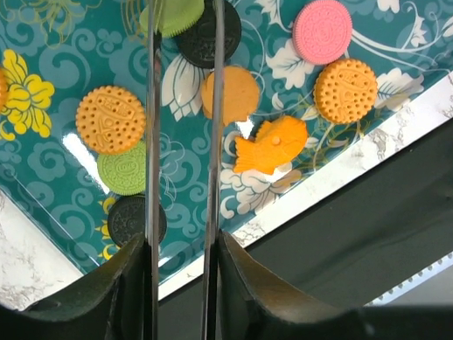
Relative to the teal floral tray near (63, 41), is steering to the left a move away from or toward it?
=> toward
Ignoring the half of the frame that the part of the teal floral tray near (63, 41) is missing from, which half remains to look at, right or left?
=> left
